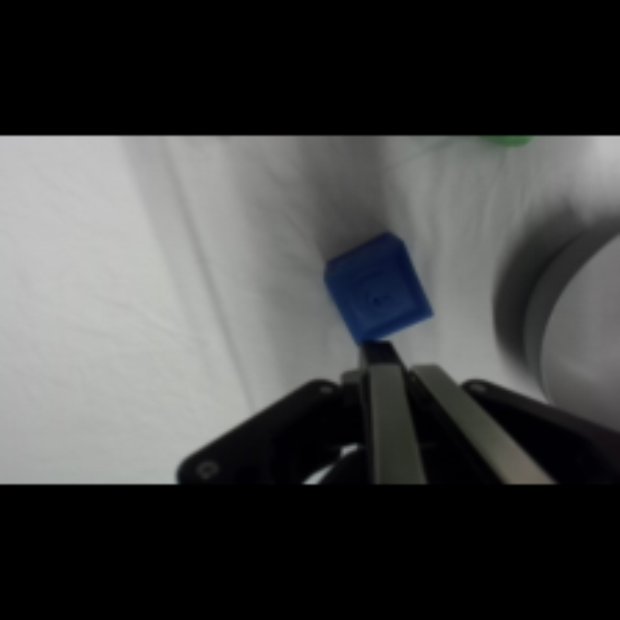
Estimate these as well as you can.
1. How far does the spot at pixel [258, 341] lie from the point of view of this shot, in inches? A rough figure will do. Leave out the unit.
11
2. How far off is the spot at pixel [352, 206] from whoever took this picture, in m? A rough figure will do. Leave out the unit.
0.25
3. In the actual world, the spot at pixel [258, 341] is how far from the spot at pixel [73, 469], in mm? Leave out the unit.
245
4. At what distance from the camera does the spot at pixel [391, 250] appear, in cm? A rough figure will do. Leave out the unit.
21
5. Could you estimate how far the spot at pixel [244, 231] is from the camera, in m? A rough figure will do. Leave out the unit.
0.26
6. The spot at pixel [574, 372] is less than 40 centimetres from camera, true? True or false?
true
